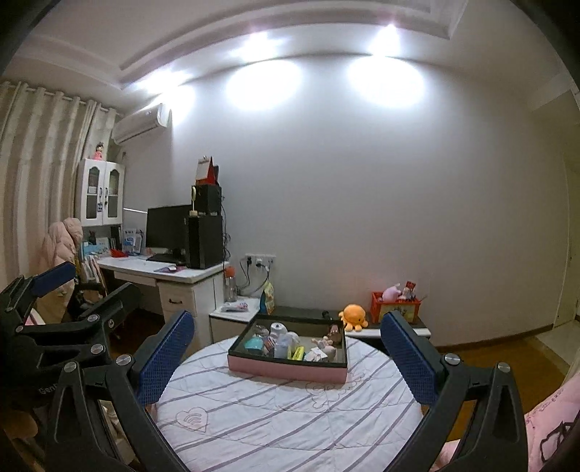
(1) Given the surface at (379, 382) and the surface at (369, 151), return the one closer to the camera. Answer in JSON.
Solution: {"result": "surface at (379, 382)"}
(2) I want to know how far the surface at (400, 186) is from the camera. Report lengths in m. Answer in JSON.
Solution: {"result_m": 1.42}
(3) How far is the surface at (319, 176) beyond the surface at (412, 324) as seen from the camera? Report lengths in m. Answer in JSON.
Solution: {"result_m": 0.27}
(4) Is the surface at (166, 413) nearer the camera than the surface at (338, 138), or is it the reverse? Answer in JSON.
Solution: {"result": "surface at (166, 413)"}
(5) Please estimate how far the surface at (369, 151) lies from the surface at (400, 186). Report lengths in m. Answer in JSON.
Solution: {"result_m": 0.34}
